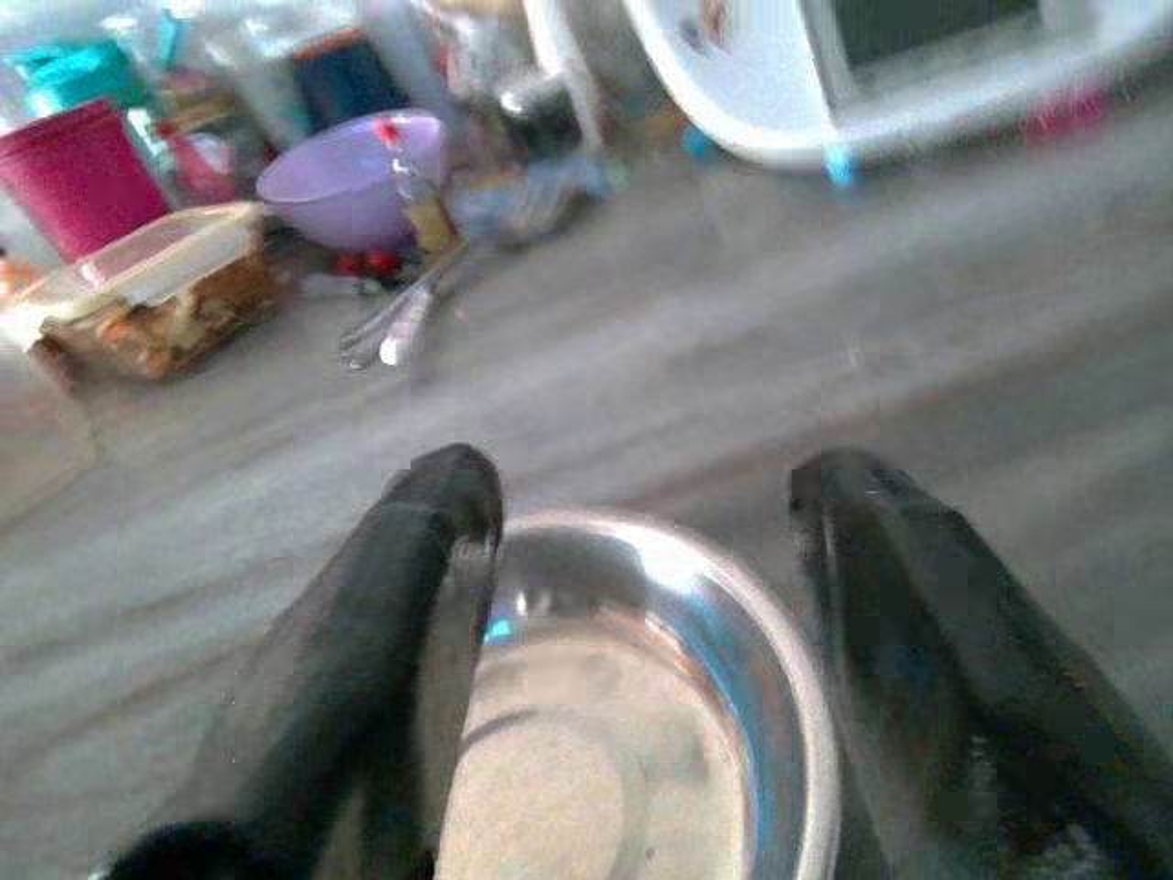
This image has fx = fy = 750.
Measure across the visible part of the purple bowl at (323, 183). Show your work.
Physical span: about 13.5 cm
Edge pixels: (257, 188), (443, 176)
Apparent span = sqrt((443 - 257)^2 + (188 - 176)^2) = 186 px
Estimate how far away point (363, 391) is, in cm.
37.0
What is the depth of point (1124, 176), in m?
0.306
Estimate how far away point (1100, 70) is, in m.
0.341
